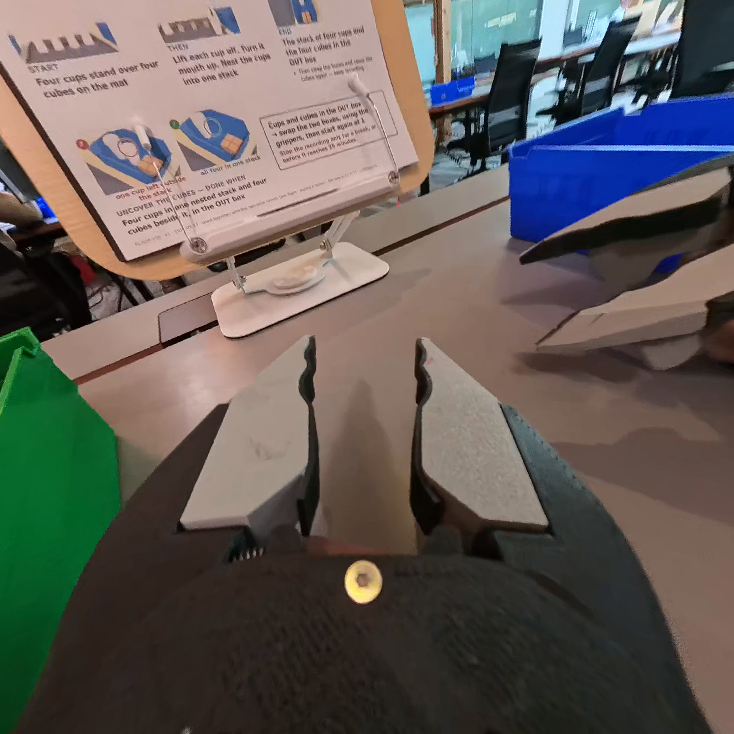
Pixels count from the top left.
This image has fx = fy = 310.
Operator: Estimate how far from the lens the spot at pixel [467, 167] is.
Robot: About 3.808 m from the camera.
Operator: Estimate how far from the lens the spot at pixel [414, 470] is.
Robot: About 0.075 m from the camera.
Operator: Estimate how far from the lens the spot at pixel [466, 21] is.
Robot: About 4.814 m from the camera.
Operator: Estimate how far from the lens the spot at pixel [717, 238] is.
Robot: About 0.172 m from the camera.
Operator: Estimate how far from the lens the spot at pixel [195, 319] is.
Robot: About 0.408 m from the camera.
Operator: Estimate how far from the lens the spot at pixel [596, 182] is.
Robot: About 0.298 m from the camera.
